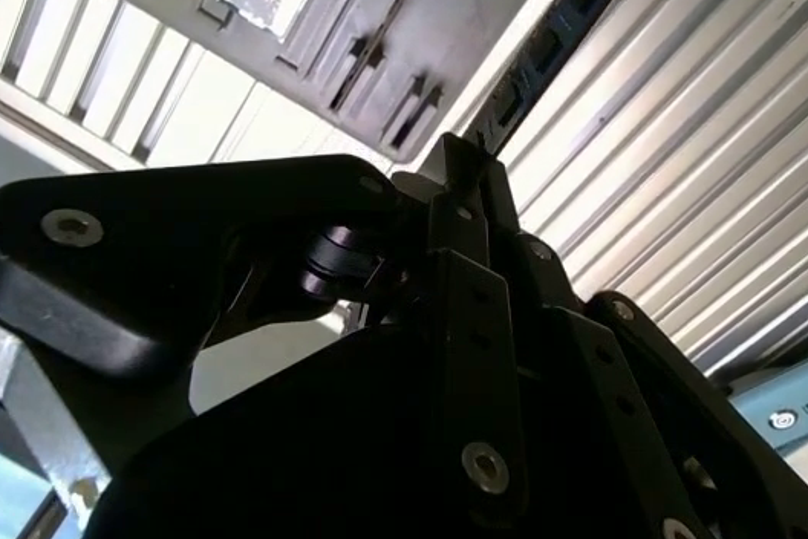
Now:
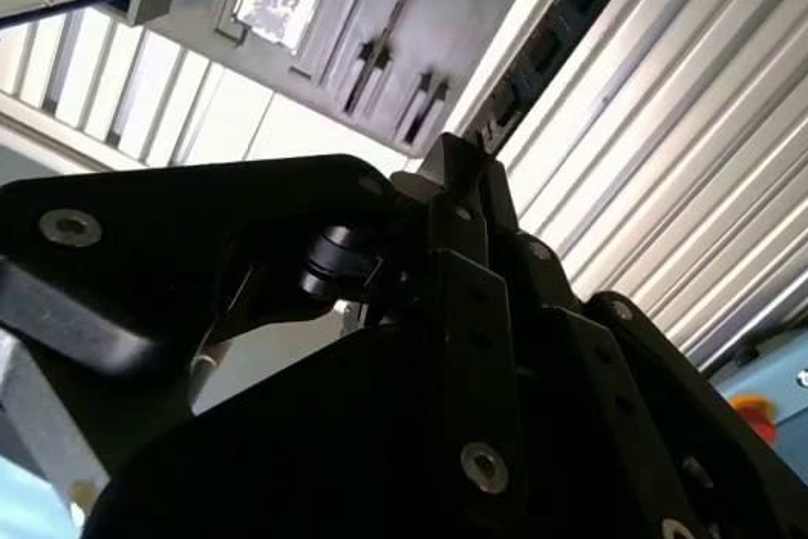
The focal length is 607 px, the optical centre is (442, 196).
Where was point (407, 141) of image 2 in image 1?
[394, 146]
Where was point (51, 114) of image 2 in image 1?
[11, 80]
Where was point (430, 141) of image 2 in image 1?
[422, 145]
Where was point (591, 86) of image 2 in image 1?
[589, 105]
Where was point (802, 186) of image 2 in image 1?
[792, 226]
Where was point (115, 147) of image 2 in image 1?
[79, 123]
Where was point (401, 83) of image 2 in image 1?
[393, 84]
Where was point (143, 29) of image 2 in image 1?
[119, 0]
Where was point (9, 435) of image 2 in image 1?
on the gripper
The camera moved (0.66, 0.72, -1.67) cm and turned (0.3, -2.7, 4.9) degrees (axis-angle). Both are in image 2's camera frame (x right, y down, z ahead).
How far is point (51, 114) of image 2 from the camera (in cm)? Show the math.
Same point in image 1: (11, 80)
Lens distortion: small
Without the rotation = (11, 80) rotated by (-0.3, 2.7, -4.9) degrees = (45, 122)
Disparity in y = 122 - 114 = 8 px, too small to triangulate
Depth by eye ≈ 36.2 cm
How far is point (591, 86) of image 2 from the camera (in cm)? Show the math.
Same point in image 1: (589, 105)
Lens distortion: small
Without the rotation = (589, 105) rotated by (-0.3, 2.7, -4.9) degrees = (611, 94)
Disparity in x = 611 - 591 = 20 px
Pixels from centre = 611 - 442 = 169 px
Depth = (focal length × move right - pixels from centre × move ahead) / disparity = (607 × 0.66 - 169 × (-1.67)) / 20 = (400.62 - (-282.23)) / 20 = 682.85 / 20 = 34.1 cm
